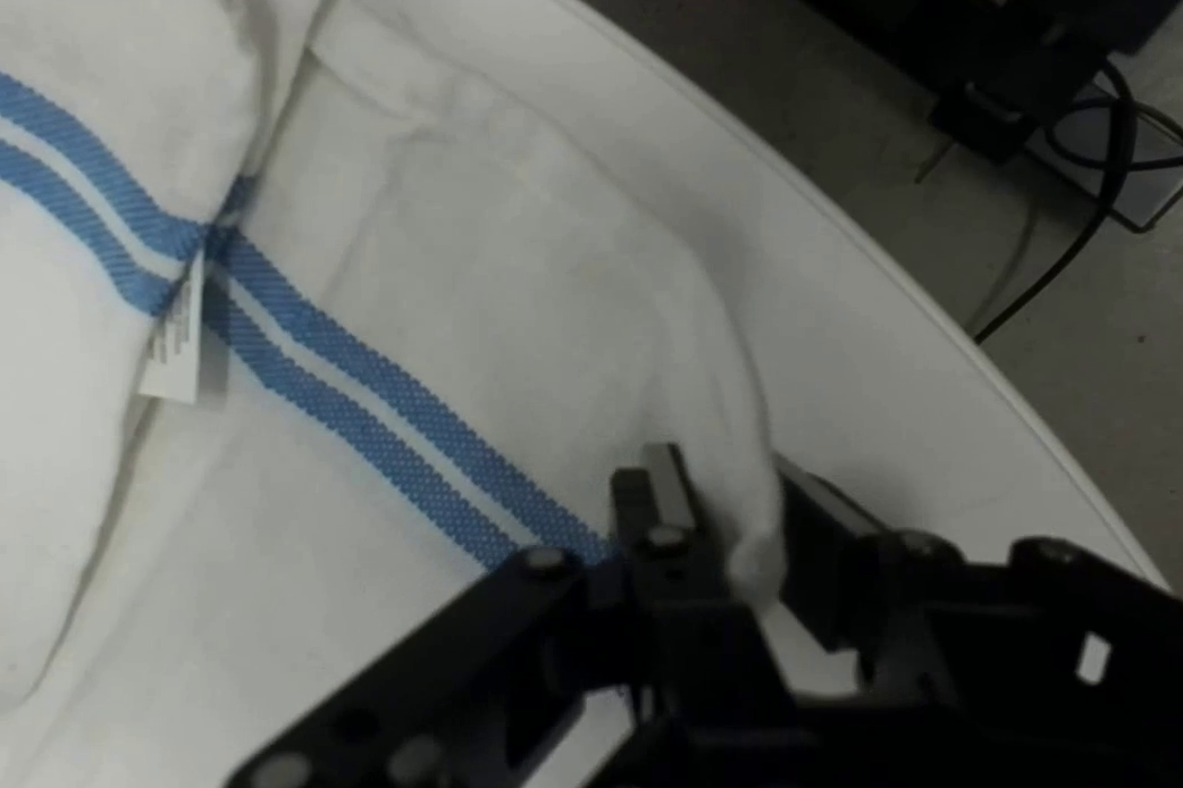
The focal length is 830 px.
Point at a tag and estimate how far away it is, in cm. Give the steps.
Pixel: (179, 354)
Opposite edges: (166, 400), (187, 271)
Apparent span = √((187 - 166)² + (400 - 271)²) = 131 px
True span ≈ 3.2 cm
Depth = focal length × true span / apparent span = 830 × 3.2 / 131 = 20.3 cm
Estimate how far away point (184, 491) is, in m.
0.211
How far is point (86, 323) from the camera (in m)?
0.205
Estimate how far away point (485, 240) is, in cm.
17.4
